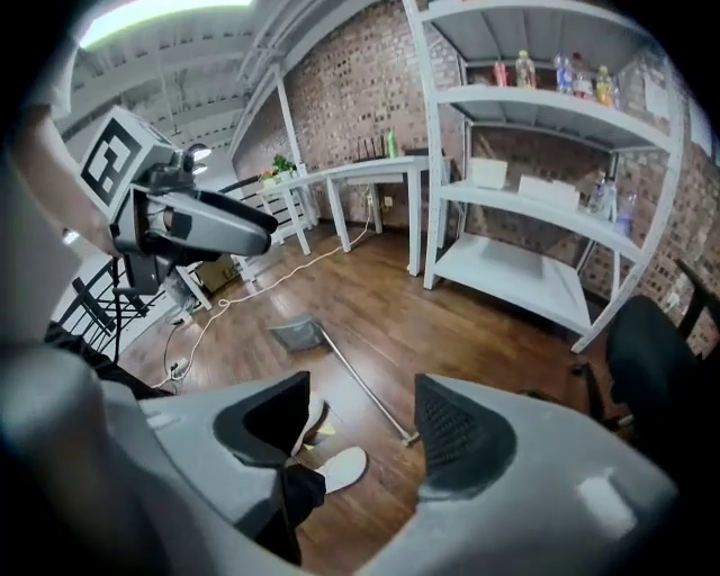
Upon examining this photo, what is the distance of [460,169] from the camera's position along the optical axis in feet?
3.182

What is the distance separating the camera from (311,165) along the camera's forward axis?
196.1 cm

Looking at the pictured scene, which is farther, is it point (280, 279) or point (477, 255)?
point (280, 279)

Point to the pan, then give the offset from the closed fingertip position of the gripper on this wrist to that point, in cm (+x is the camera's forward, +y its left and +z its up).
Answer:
[298,334], offset (62.2, 28.8, -15.3)

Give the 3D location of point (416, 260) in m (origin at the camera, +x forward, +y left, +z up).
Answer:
(1.069, -0.340, 0.185)

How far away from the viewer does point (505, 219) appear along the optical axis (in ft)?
3.069

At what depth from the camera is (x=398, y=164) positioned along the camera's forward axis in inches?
29.42

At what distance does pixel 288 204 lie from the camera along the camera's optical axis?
134.9 cm

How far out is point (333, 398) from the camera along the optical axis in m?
0.628

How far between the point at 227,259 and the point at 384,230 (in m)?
1.702

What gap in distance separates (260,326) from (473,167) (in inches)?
56.28

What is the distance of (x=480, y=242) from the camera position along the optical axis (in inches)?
40.98

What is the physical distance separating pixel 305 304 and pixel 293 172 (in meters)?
1.390

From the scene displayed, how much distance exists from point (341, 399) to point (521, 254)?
1325 millimetres

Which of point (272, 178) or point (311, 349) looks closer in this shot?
point (311, 349)

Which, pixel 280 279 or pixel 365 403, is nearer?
pixel 365 403

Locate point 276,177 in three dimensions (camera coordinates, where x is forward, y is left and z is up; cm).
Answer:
(140.6, 87.0, 110.8)

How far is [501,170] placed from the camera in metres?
0.495
